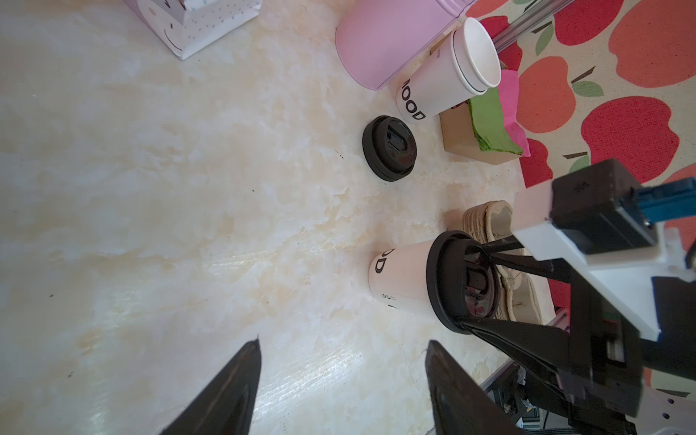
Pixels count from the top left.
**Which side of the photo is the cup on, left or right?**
right

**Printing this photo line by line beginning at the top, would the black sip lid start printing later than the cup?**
yes

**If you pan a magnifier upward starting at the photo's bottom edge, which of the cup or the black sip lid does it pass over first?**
the black sip lid

